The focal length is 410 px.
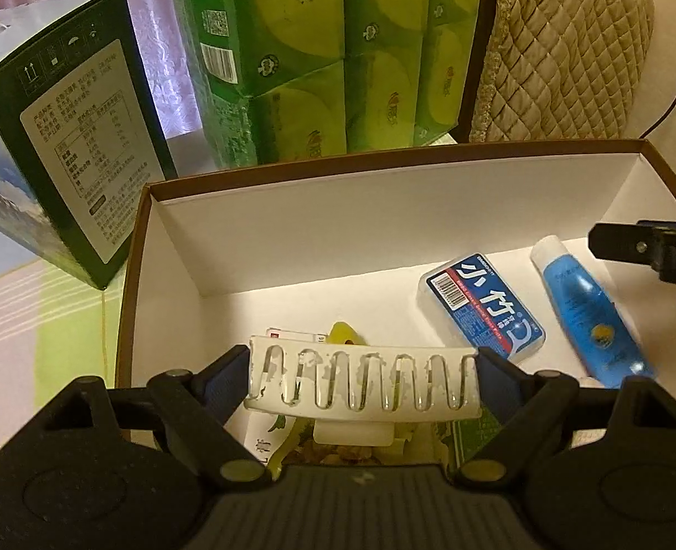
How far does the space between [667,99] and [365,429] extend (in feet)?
2.474

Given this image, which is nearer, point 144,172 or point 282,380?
point 282,380

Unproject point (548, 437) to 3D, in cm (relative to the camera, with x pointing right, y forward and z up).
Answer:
(4.1, 6.9, -3.3)

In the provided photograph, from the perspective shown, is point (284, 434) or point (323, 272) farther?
point (323, 272)

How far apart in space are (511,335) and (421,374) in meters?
0.138

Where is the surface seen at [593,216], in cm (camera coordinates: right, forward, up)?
(21.5, 29.9, 4.7)

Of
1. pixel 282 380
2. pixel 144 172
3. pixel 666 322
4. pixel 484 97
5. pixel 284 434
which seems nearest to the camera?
pixel 282 380

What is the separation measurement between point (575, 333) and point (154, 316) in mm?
273

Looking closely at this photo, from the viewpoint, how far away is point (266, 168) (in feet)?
0.699

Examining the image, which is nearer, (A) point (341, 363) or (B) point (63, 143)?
(A) point (341, 363)

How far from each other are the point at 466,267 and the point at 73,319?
0.311 metres

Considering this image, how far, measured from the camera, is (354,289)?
305mm

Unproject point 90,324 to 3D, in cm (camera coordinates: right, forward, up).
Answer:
(-20.0, 28.9, -4.2)

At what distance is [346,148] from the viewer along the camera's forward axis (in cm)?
32.5

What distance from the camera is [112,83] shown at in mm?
235

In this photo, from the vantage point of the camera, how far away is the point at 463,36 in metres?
0.320

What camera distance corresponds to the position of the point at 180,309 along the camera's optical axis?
0.242 metres

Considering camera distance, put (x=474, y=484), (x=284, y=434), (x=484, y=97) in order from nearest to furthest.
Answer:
(x=474, y=484) < (x=284, y=434) < (x=484, y=97)

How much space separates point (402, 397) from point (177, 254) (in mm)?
181

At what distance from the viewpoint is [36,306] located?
0.295 metres

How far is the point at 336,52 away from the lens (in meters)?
0.245

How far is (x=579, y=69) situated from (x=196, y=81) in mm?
524

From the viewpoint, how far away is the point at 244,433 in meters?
0.246
